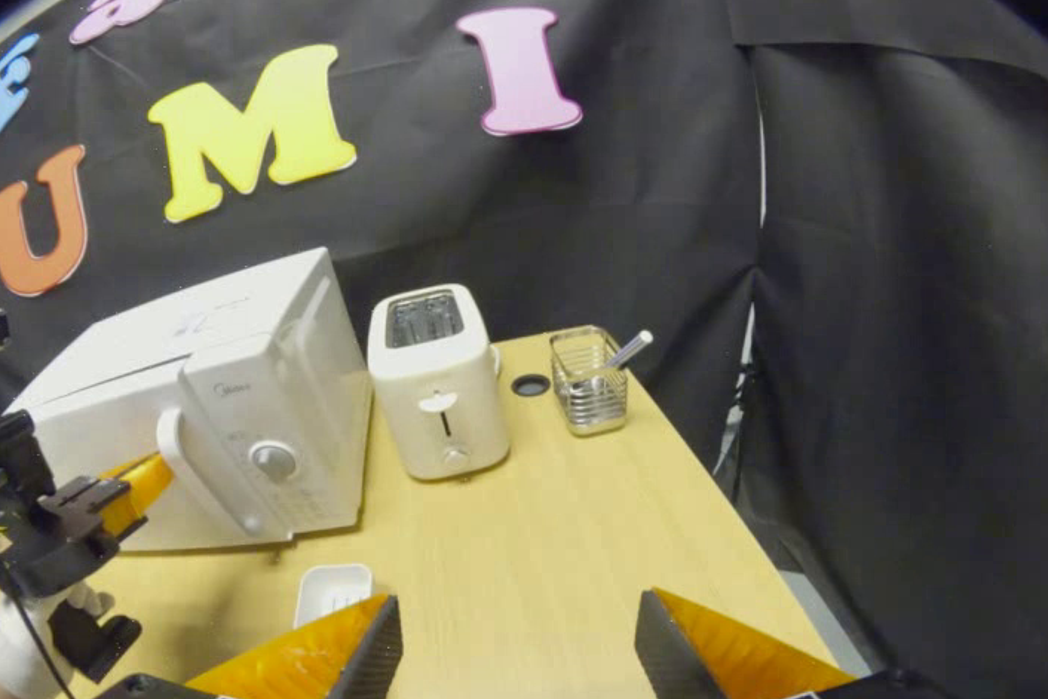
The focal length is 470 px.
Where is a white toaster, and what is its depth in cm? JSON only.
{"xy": [431, 352], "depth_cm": 47.3}
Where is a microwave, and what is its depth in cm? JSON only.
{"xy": [214, 379], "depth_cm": 34.3}
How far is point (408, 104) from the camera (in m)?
0.61
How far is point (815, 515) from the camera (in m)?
0.82
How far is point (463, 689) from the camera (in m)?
0.33
